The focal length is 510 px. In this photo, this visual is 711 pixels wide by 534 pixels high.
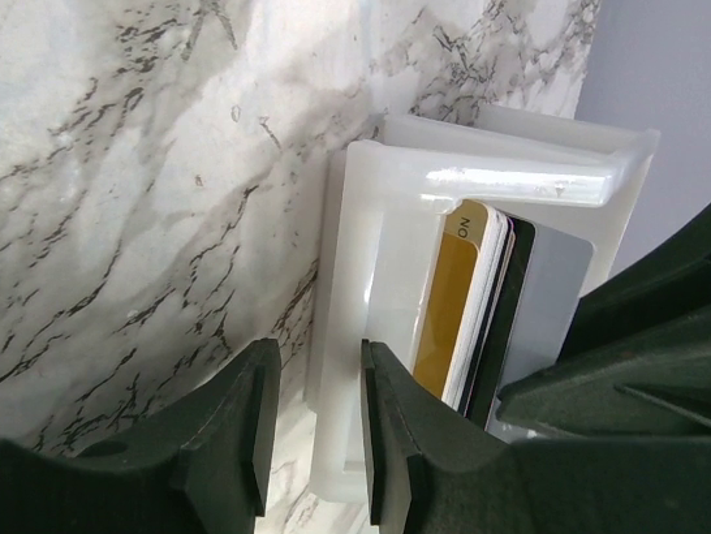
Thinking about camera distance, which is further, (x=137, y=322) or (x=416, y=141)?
(x=416, y=141)

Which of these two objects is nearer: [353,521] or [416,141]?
[416,141]

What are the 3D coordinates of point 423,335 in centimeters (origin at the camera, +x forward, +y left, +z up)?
(15.7, -2.1, -2.1)

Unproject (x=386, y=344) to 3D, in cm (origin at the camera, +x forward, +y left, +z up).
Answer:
(14.9, -0.9, -2.3)

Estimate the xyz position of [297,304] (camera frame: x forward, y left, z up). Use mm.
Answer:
(174, 20, -13)

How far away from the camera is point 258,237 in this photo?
14.5cm

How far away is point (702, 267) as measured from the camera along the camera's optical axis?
163 mm

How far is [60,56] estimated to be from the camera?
0.279 ft

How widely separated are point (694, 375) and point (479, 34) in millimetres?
164

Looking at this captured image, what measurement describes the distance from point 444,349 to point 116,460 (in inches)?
4.26

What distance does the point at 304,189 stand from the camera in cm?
15.6

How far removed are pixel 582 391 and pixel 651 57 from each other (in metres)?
0.396

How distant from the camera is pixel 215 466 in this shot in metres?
0.085

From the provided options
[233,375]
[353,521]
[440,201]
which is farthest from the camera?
[353,521]

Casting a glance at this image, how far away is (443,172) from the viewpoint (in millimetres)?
130

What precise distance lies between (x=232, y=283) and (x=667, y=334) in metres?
0.128

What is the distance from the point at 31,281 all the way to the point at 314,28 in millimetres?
93

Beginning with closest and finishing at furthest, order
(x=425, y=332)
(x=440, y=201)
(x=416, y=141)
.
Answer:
(x=440, y=201) → (x=425, y=332) → (x=416, y=141)

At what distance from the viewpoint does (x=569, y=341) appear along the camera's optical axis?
0.563 ft

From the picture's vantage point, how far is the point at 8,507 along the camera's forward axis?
1.49 inches

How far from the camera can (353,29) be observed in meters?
0.152

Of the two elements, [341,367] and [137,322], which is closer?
[137,322]

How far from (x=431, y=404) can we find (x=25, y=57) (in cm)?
9.0
